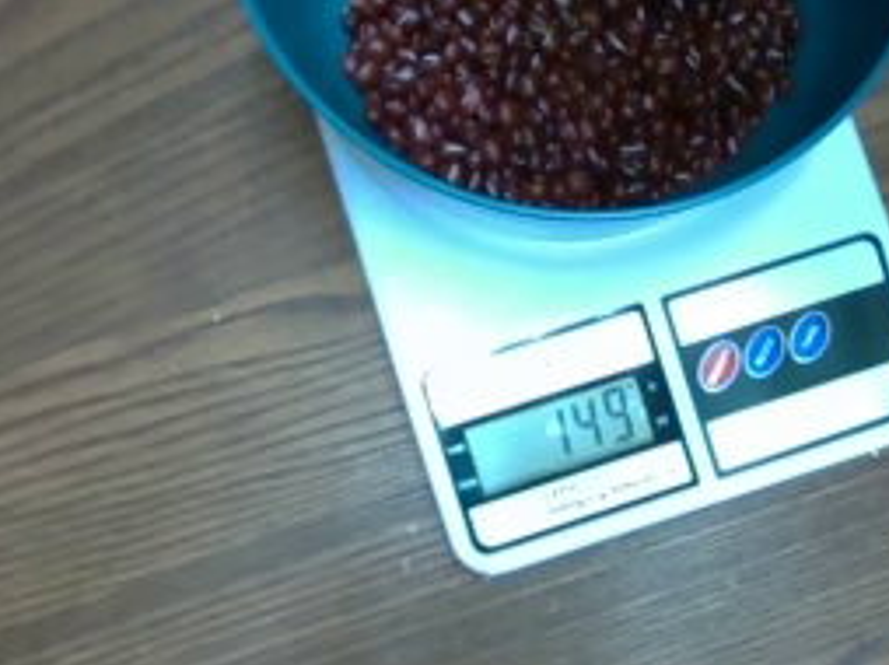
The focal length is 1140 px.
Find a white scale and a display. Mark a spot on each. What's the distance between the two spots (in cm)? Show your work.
White scale: at (666, 362), depth ≈ 33.6 cm
Display: at (582, 425), depth ≈ 33.4 cm
Offset across the image ≈ 3.1 cm
Depth offset = 33.6 − 33.4 = 0.2 cm
Total distance = √(offset across the image² + depth offset²) = √(3.1² + 0.2²) = 3.1 cm
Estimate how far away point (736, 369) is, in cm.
33.8
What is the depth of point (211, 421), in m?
0.345
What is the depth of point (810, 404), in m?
0.340
